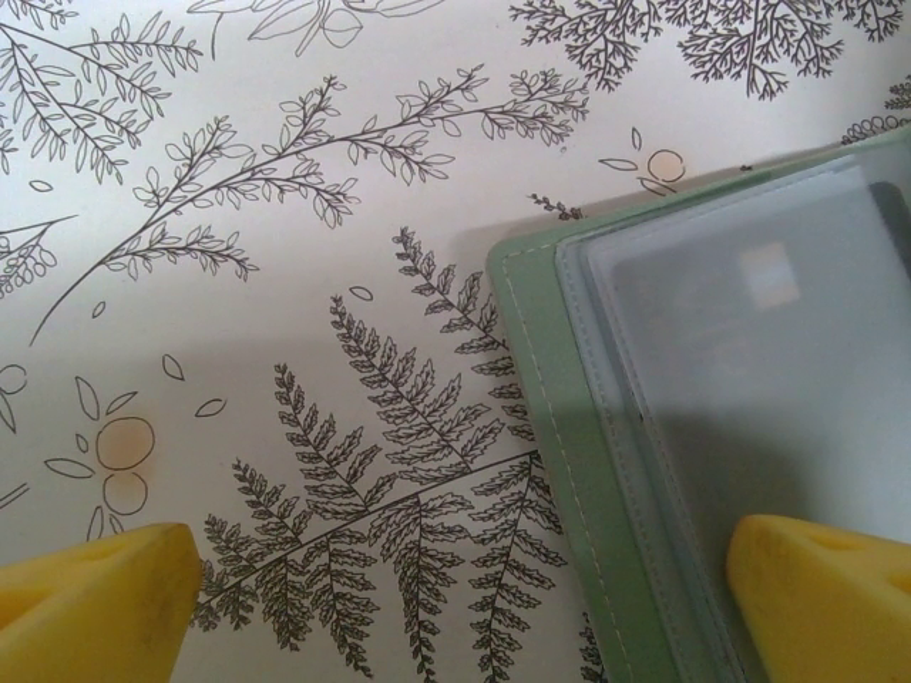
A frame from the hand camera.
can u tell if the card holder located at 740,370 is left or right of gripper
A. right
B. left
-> A
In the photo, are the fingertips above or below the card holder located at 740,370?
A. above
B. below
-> B
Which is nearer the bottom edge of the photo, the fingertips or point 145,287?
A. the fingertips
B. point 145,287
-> A
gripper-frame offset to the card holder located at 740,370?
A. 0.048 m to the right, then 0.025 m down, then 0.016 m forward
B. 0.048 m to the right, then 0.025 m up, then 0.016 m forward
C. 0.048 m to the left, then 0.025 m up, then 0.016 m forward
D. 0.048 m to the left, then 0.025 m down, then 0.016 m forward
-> B
